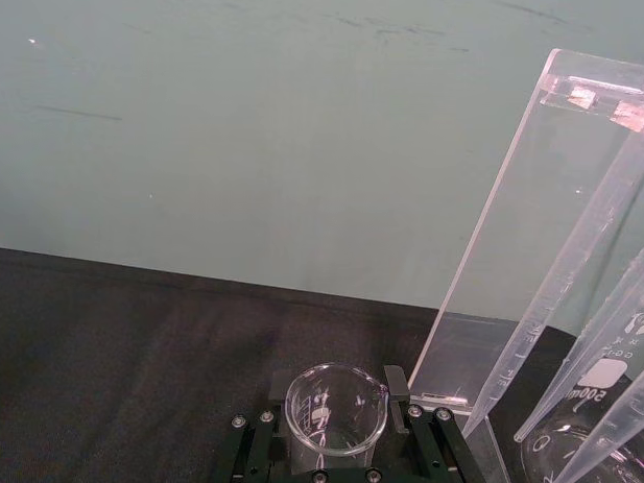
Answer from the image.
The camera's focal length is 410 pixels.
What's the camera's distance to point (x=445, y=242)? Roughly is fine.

28 inches

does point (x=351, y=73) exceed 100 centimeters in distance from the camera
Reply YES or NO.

NO

